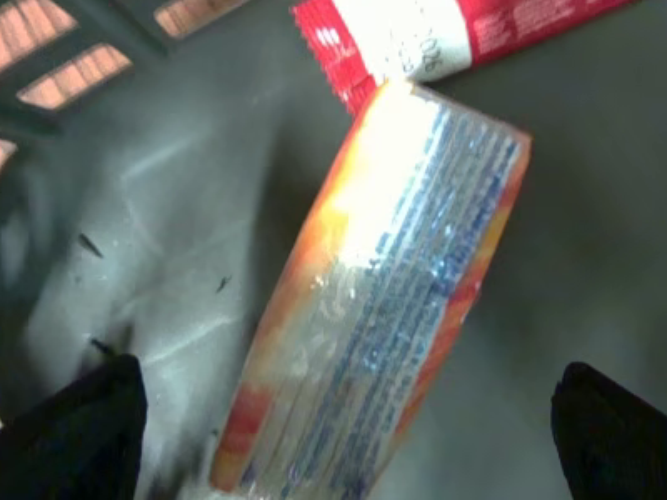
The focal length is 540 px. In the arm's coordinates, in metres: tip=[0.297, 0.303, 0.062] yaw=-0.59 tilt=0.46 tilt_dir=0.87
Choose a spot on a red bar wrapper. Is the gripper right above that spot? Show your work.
Red bar wrapper: pixel (424, 19)
Spot straight below the gripper: (340, 338)
Offset right in the picture ≈ 0.018 m
Offset up in the picture ≈ 0.076 m
Picture right, in the arm's axes = (cos(yaw), sin(yaw)) = (cos(-0.59), sin(-0.59)) = (0.831, -0.556)
Picture up, in the arm's axes = (-sin(yaw), cos(yaw)) = (0.556, 0.831)
Move = offset right * picture right + offset up * picture up = 0.018 * (0.831, -0.556) + 0.076 * (0.556, 0.831) = (0.057, 0.053) m
New position = tip + move = (0.297, 0.303) + (0.057, 0.053) = (0.354, 0.356) m
Length of the move = sqrt(0.057^2 + 0.053^2) = 0.078 m
Lined up (within 0.02 m)? 0.078 >= 0.02, so no
